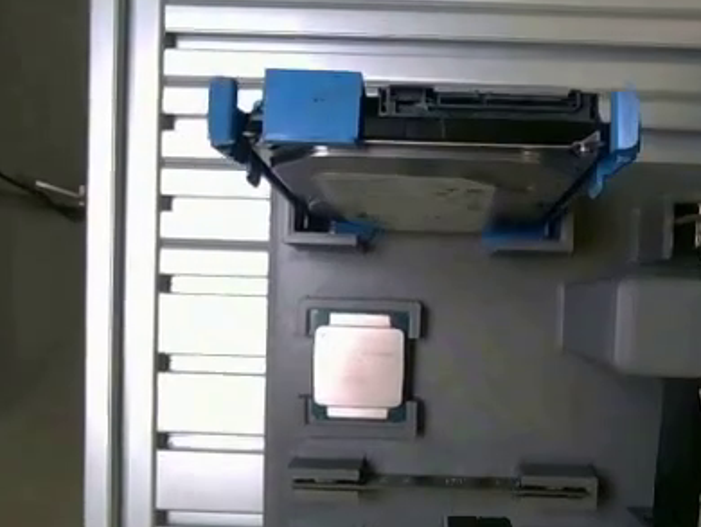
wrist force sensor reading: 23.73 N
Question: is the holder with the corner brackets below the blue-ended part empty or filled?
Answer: it's filled, with a square metal-topped chip sitting in it.

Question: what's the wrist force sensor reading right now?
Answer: 23.73 N

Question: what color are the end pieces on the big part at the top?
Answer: blue

Question: Give the depth of the spot at (443, 481) relative to the camera. I need it in centimeters. Round it.
Answer: approximately 34 cm

Question: Work out whether point (430, 153) or the grey holder plate at (496, 419) is the more distant one.
Answer: the grey holder plate at (496, 419)

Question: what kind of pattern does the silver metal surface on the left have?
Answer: horizontal stripes with grooves between them

